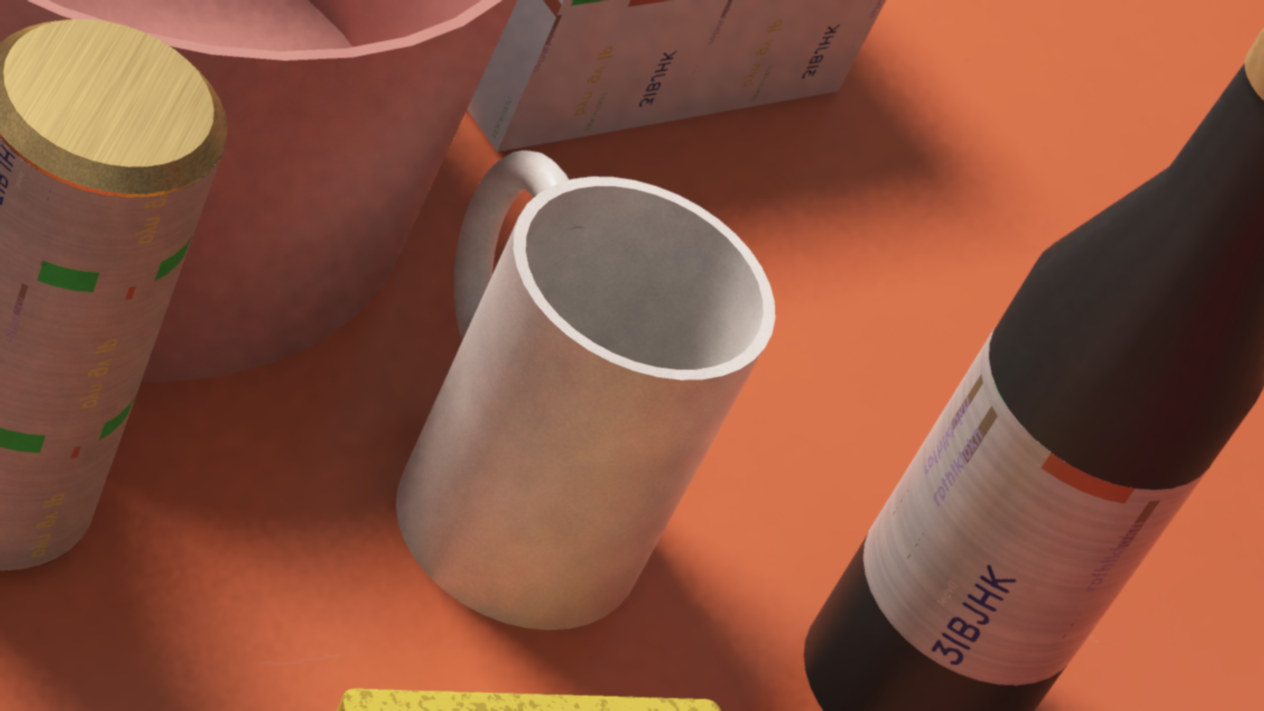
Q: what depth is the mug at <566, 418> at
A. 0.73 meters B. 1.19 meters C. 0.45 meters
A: A
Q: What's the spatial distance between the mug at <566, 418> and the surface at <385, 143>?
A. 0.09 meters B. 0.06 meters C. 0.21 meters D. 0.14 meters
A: A
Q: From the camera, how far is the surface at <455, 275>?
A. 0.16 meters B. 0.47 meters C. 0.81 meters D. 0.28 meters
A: C
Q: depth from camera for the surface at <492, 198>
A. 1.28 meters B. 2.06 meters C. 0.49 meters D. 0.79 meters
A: D
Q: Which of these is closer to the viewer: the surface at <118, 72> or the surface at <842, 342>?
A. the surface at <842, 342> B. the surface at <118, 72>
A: B
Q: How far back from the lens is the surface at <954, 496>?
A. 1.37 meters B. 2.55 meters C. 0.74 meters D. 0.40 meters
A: C
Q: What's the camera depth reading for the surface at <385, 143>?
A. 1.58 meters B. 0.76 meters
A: B
